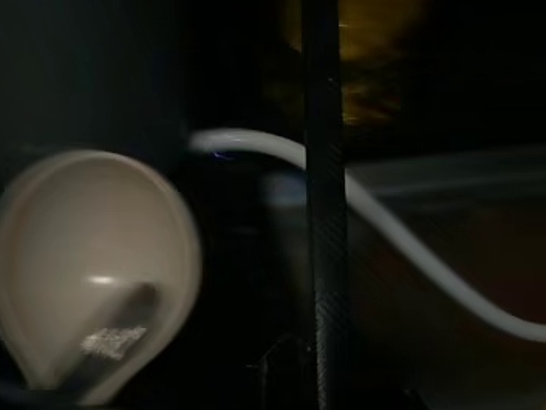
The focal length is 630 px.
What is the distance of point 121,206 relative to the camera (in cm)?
19.6

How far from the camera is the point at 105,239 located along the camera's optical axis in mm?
199

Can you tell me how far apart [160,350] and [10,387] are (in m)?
0.053

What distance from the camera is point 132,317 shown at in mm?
193

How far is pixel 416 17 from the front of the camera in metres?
0.335

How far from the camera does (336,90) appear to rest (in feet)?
0.345

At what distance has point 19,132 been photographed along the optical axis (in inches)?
10.13

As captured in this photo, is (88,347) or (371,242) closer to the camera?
(88,347)

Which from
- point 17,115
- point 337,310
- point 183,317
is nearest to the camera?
point 337,310

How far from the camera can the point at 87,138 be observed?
0.849ft

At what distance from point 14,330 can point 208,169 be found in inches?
5.13

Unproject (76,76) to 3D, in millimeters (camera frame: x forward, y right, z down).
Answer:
(244, -76, -49)

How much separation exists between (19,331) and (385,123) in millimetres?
222

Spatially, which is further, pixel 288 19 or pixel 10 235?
pixel 288 19

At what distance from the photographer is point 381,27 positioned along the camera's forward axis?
33.4cm

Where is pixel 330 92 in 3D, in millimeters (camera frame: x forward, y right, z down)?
(105, 9, -18)

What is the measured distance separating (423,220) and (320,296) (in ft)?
0.807

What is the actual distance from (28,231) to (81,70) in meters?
0.075

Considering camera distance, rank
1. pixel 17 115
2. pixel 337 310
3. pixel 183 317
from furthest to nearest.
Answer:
pixel 17 115 > pixel 183 317 > pixel 337 310

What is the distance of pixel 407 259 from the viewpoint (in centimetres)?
33.2

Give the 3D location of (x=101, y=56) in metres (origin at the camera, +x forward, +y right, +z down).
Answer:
(0.243, -0.066, -0.056)

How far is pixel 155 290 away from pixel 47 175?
1.94 inches
